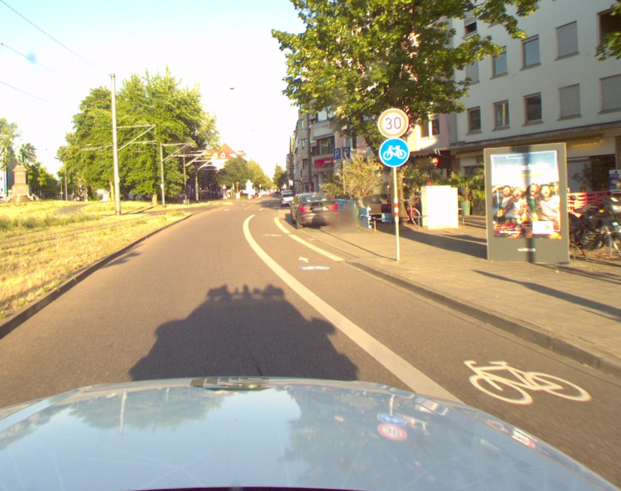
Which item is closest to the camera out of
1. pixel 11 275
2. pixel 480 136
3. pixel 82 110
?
pixel 11 275

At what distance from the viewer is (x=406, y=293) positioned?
308 inches

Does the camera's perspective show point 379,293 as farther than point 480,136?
No

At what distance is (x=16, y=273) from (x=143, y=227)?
43.3 ft

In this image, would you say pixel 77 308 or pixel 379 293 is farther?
pixel 379 293

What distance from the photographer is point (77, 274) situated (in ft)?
27.4

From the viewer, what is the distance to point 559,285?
7908 millimetres

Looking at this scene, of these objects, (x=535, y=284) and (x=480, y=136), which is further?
(x=480, y=136)

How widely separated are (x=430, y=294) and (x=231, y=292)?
297 cm

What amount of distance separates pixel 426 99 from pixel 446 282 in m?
14.0

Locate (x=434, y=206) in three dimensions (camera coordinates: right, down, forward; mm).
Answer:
(4467, -1534, 19286)

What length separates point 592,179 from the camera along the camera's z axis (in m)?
24.5

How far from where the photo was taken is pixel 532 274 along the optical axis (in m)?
8.85

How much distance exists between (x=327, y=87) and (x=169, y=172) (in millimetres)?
38680

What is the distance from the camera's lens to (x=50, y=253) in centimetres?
1153

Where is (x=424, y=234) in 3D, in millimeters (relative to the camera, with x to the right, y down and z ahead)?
(3473, -405, 16442)

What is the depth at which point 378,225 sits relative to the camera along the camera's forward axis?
2008cm

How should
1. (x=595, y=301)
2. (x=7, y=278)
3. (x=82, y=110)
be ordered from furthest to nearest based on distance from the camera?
(x=82, y=110) > (x=7, y=278) > (x=595, y=301)

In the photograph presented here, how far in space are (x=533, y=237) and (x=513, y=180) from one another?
1.18 meters

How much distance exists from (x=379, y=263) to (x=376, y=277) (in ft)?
3.60

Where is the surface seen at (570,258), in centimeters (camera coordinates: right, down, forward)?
(489, 17, 1057)

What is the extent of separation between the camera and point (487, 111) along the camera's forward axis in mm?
29550

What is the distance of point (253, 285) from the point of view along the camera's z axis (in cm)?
811
